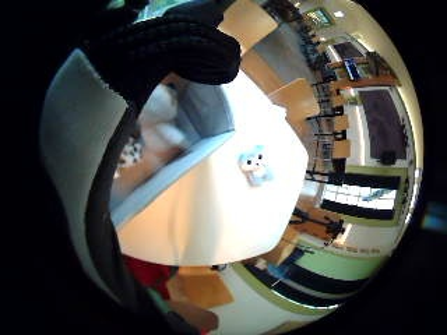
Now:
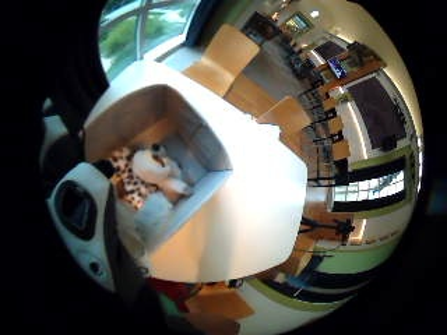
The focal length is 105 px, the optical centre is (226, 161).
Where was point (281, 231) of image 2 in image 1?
[273, 216]
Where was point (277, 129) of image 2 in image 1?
[283, 109]
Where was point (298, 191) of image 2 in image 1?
[297, 177]
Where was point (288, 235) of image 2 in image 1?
[279, 222]
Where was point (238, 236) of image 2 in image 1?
[228, 217]
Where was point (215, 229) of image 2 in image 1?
[204, 207]
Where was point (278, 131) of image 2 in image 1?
[284, 114]
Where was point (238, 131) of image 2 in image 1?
[243, 98]
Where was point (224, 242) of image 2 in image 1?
[212, 222]
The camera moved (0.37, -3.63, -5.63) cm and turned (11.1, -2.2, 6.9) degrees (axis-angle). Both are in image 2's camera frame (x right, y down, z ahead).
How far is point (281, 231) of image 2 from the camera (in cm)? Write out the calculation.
Same point in image 1: (273, 216)
Lens distortion: too large to triangulate
Depth ≈ 47.0 cm
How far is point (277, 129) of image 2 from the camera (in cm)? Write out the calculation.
Same point in image 1: (283, 109)
Lens distortion: too large to triangulate
Depth ≈ 90.7 cm
